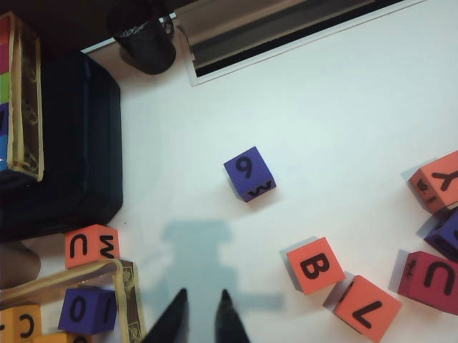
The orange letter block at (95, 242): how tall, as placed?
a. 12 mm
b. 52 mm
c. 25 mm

b

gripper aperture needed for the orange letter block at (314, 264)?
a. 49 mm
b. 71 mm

a

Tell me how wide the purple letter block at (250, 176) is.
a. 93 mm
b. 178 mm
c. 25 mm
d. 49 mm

d

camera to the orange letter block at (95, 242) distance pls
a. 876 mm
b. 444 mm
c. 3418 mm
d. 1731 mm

b

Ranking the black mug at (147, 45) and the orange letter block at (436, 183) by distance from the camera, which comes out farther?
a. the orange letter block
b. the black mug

b

